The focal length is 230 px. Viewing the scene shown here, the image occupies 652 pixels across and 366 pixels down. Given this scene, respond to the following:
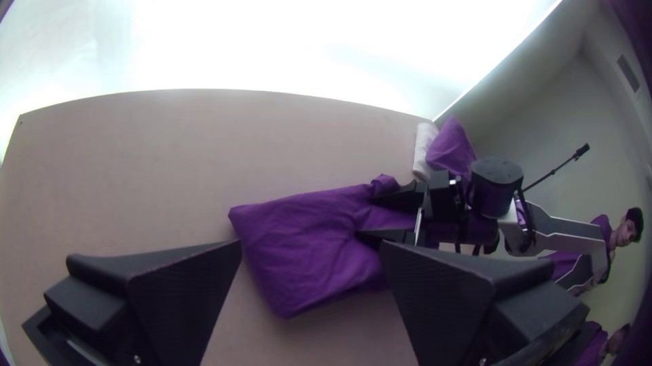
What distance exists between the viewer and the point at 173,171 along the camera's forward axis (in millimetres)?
286

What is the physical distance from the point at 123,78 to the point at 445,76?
1.058m

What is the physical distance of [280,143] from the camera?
0.395 m

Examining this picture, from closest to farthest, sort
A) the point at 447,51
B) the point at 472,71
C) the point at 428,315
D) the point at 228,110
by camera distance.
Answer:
the point at 428,315
the point at 228,110
the point at 447,51
the point at 472,71

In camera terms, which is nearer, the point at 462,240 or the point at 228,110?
the point at 462,240

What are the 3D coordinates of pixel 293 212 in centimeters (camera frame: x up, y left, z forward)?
(-3.1, 2.0, 28.6)

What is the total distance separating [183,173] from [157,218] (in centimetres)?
7.4

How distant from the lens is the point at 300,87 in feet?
2.050

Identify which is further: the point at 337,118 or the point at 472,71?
the point at 472,71

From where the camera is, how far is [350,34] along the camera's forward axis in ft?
1.630

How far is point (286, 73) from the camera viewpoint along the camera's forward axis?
55.7 centimetres

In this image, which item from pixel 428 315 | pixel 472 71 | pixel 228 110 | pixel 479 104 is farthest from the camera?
pixel 479 104

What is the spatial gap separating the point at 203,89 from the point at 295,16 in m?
0.255

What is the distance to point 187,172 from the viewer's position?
29.6 centimetres

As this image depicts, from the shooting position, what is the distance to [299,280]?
9.63 inches

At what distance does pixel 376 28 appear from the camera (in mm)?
494

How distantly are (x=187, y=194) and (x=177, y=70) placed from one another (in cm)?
33.7

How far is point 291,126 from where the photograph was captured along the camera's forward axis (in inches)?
16.76

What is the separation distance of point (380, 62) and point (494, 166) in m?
0.530

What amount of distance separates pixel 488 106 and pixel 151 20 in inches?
65.67

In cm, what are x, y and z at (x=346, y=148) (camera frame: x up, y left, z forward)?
(8.0, -7.5, 46.6)

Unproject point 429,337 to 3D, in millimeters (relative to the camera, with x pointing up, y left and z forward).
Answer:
(-52, -41, 61)

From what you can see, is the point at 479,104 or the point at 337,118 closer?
the point at 337,118
